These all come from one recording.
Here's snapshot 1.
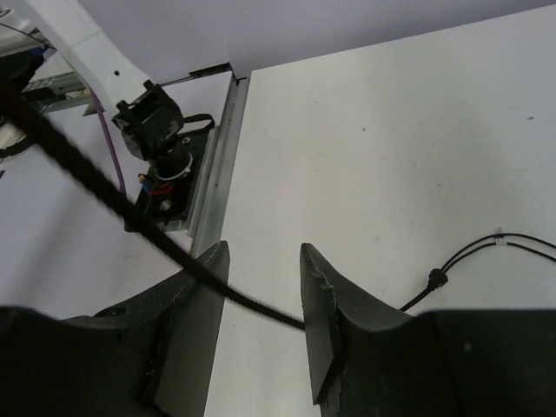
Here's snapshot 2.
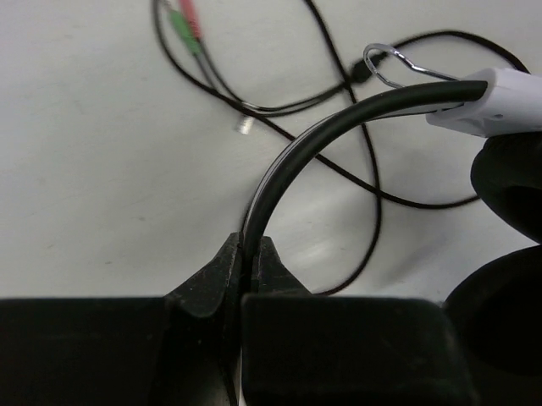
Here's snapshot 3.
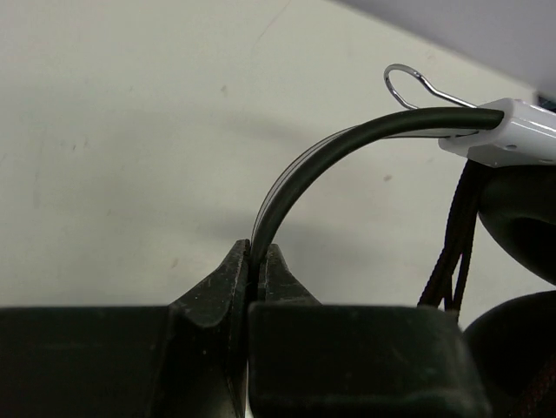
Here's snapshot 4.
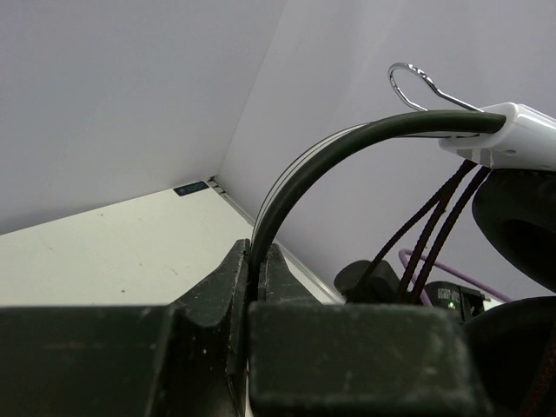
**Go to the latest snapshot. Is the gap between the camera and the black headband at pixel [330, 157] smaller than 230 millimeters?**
Yep.

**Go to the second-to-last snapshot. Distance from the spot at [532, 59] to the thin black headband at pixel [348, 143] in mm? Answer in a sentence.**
The actual distance between the thin black headband at pixel [348, 143] and the spot at [532, 59] is close to 535 millimeters.

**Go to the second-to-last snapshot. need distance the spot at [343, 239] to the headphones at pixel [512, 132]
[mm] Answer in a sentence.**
A string stretched from the spot at [343, 239] to the headphones at pixel [512, 132] would measure 239 millimeters.

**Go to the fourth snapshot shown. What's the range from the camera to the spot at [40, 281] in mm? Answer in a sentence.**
The spot at [40, 281] is at a depth of 589 millimeters.

